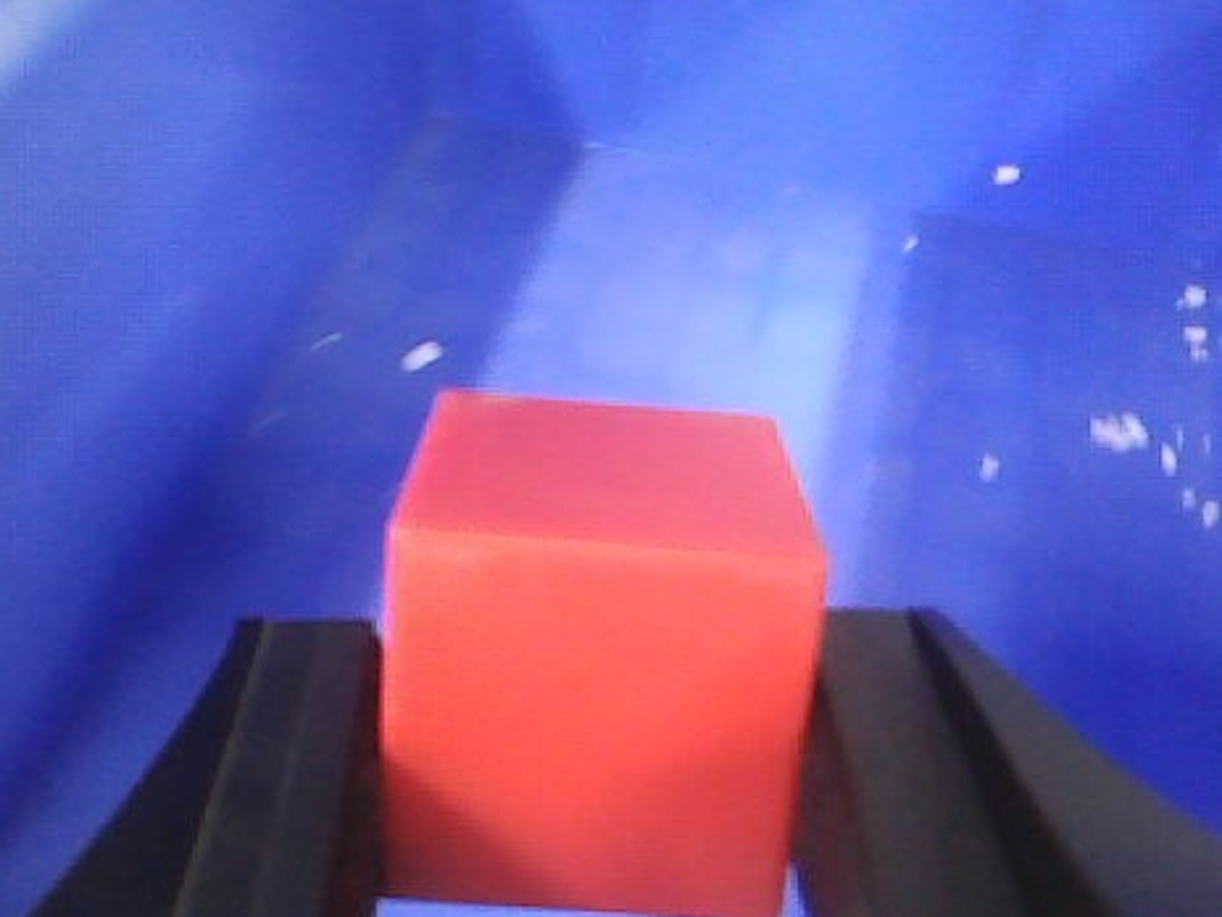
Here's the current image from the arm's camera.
**Question:** What's the 3D distance the big blue bin located at column 944, row 117 to the red block located at column 604, row 567?
[1] 0.40 metres [2] 0.57 metres
**Answer:** [1] 0.40 metres

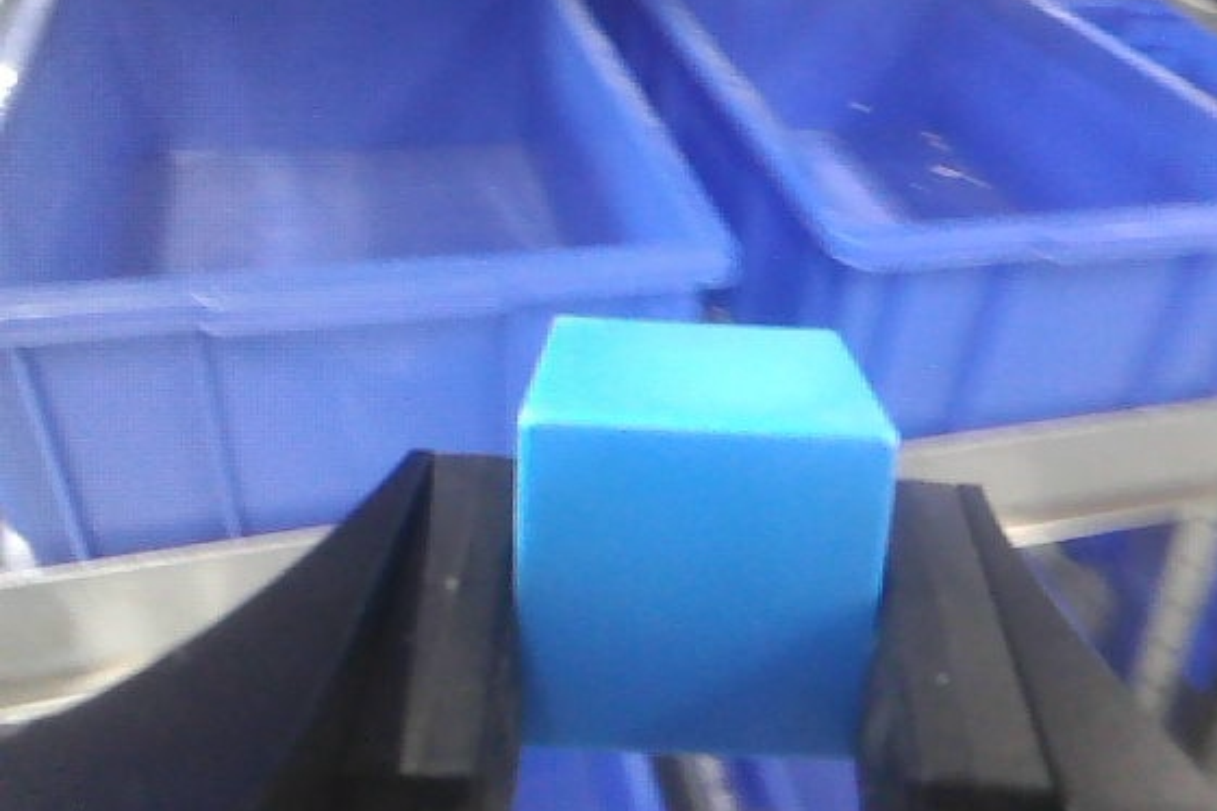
**Question:** What's the 3D distance the blue block located at column 707, row 466 to the blue bin located at column 1035, row 231?
[1] 0.27 metres [2] 0.54 metres [3] 1.07 metres [4] 0.14 metres
**Answer:** [2] 0.54 metres

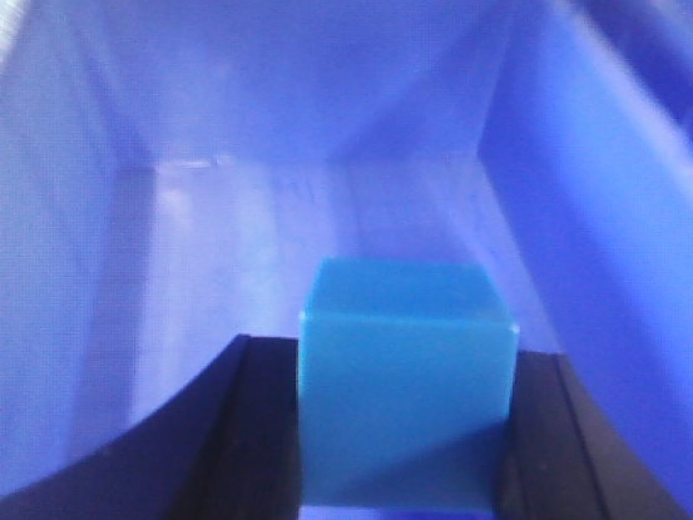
**Question:** What's the 3D distance the big blue bin located at column 209, row 139 to the small matte blue cube located at column 407, row 350?
[1] 0.20 metres [2] 0.45 metres
**Answer:** [2] 0.45 metres

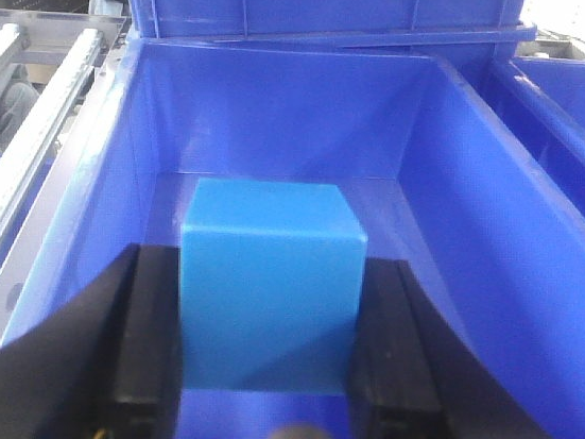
**Question:** What's the 3D distance the small matte blue cube located at column 273, row 253 to the blue bin located at column 533, row 102?
[1] 0.31 metres [2] 0.89 metres [3] 0.52 metres
**Answer:** [3] 0.52 metres

